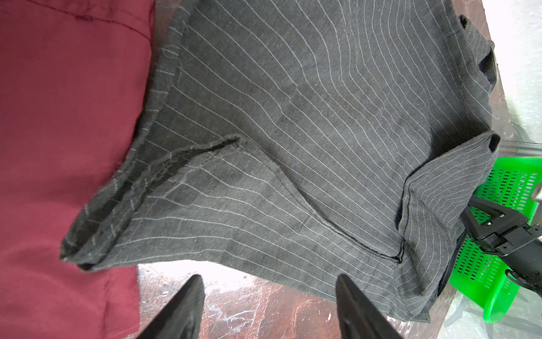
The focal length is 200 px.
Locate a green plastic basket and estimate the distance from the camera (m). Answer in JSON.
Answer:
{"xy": [499, 184], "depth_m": 0.465}

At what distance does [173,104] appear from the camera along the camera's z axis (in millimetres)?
125

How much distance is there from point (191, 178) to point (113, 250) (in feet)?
0.158

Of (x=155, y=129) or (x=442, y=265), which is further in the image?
(x=442, y=265)

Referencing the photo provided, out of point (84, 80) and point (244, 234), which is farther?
point (244, 234)

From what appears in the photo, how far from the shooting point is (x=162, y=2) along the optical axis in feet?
0.428

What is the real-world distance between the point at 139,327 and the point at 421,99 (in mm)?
388

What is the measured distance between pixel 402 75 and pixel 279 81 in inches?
7.63

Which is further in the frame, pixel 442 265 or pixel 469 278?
pixel 469 278

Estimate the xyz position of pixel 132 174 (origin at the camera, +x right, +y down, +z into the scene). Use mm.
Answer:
(-73, 2, 106)

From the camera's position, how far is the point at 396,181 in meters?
0.300

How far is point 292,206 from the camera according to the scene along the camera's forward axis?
19.3cm

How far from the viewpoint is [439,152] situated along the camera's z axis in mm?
323

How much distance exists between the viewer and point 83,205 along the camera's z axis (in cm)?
10.1

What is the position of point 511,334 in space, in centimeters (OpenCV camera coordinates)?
(66.4, 42.6, 56.1)

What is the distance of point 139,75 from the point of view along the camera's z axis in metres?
0.103

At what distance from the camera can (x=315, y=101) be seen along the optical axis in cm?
18.8

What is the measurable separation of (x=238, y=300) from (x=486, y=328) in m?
0.830
